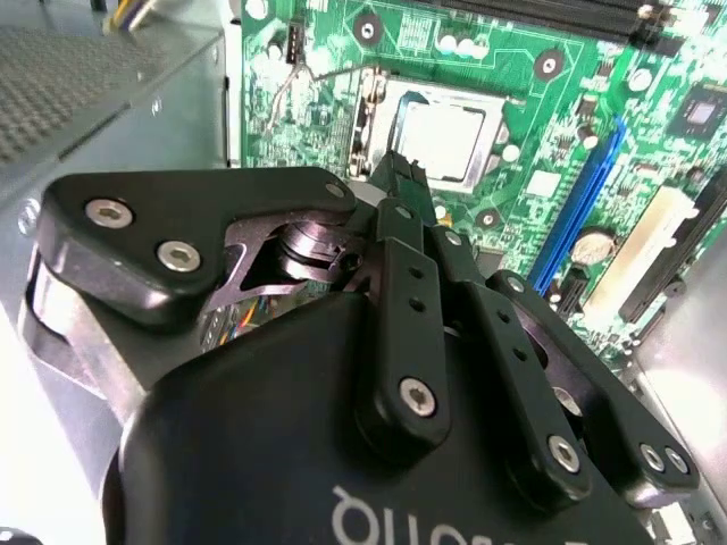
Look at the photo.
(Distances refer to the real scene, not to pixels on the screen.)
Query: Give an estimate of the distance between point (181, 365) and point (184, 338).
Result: 0.010 m.
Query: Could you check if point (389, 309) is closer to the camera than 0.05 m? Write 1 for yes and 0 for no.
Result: 0
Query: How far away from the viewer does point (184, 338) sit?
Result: 0.076 m.
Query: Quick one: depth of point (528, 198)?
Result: 0.222 m.
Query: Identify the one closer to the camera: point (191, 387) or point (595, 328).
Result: Point (191, 387).
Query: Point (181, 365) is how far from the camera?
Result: 0.067 m.
